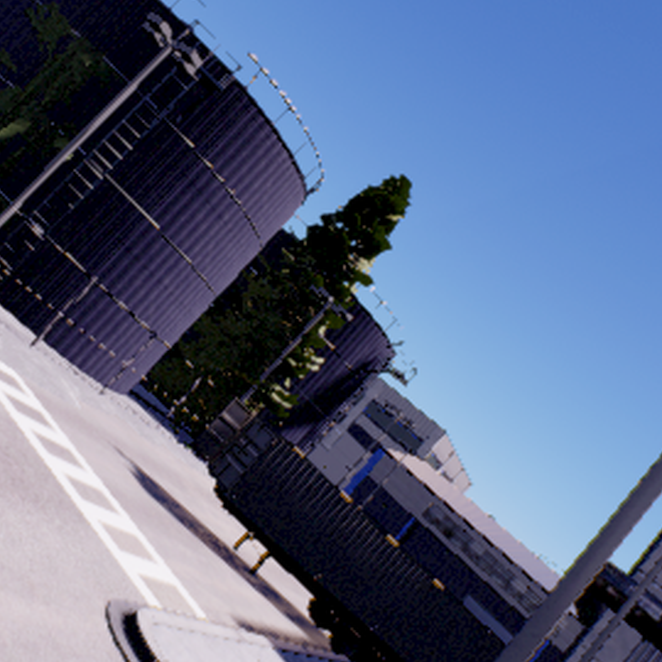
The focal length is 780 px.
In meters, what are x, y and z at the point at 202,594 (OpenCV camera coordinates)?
(-3.07, 5.80, 18.78)

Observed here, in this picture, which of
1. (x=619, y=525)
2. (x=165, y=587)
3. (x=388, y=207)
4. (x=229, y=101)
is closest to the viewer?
(x=619, y=525)

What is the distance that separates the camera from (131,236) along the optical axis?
28732mm

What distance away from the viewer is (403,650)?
2723 cm

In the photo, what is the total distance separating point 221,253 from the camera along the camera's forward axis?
107ft

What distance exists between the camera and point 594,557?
8297mm

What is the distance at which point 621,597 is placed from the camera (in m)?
23.2

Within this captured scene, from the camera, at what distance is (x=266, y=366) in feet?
133

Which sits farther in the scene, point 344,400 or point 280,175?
point 344,400

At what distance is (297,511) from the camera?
81.8 ft

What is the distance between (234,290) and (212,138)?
17125mm

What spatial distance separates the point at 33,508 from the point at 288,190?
22.4 meters

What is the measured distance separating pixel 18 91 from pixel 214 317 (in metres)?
16.1

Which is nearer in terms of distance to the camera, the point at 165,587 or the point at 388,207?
the point at 165,587

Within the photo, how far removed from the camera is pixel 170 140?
1112 inches

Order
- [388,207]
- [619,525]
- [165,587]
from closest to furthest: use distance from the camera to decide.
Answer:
[619,525], [165,587], [388,207]

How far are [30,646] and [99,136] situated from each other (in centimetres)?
2105

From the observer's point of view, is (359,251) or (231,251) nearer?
(231,251)

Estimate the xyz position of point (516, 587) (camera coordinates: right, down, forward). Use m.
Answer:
(13.47, 19.16, 70.22)

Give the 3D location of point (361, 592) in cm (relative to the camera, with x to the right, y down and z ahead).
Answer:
(61, 765, 2626)

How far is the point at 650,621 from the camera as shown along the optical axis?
75.2 ft

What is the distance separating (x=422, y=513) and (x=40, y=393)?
55766 millimetres

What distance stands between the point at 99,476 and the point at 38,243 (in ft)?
35.8
